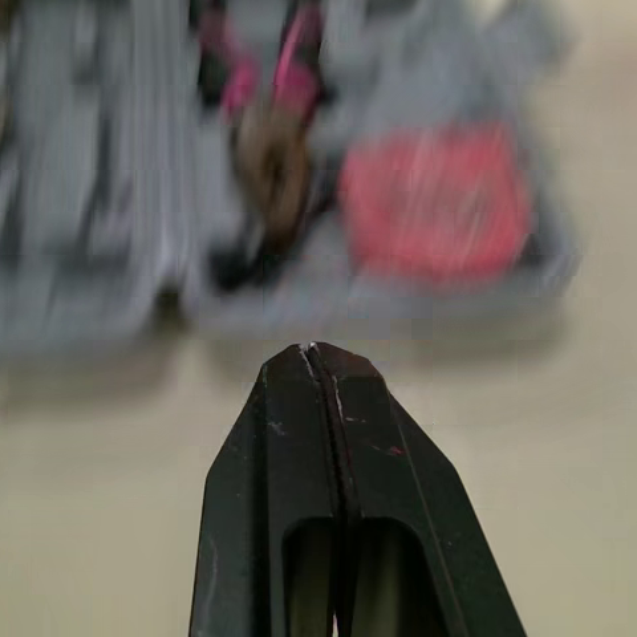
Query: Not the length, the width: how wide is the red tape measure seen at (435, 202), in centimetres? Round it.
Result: approximately 6 cm
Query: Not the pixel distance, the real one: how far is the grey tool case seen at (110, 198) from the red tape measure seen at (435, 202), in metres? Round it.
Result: approximately 0.11 m
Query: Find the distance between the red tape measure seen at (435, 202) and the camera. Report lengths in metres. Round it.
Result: approximately 0.16 m
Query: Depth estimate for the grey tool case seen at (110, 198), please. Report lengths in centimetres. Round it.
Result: approximately 18 cm
